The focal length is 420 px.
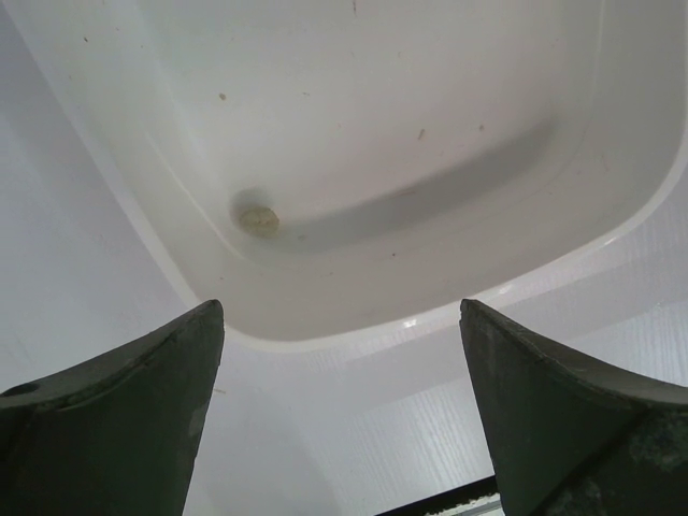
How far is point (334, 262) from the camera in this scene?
28.4cm

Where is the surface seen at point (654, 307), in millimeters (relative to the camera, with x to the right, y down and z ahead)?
(240, 39, 324)

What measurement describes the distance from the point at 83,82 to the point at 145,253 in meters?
0.125

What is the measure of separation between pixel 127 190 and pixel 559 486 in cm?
19.6

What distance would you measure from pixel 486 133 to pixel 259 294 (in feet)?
0.579

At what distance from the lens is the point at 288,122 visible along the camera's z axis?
258 millimetres

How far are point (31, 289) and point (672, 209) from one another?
1.497 ft

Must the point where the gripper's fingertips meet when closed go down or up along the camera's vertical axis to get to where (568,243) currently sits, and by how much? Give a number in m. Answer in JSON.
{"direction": "up", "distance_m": 0.027}

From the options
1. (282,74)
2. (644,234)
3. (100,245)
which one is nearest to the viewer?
(282,74)

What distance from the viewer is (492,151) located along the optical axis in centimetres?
27.2

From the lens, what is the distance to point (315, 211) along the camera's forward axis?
0.278 meters

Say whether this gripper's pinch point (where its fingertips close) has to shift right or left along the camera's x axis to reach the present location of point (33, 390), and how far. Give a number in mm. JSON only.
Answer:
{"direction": "left", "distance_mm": 54}

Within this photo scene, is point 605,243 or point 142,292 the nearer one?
point 605,243

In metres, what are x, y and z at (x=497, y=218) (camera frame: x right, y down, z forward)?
(0.099, -0.026, 0.276)

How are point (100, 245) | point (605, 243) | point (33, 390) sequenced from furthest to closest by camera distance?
point (100, 245) → point (605, 243) → point (33, 390)

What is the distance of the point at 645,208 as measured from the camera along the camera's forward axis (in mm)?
212

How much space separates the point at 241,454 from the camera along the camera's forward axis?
34.4 centimetres

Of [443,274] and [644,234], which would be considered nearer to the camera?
[443,274]

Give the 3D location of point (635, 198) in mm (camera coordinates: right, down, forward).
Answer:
(151, -32, 217)

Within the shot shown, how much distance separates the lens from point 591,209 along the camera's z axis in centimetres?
23.4

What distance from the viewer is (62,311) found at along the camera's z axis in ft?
0.961

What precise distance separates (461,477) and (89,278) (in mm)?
342

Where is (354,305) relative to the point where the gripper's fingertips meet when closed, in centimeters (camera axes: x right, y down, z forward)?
(0.6, 0.9, 9.5)

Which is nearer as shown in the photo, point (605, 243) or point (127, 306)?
point (605, 243)

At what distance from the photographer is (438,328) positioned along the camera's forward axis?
317 millimetres

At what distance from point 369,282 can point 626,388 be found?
0.199 meters

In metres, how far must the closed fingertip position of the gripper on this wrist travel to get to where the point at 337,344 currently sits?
0.082
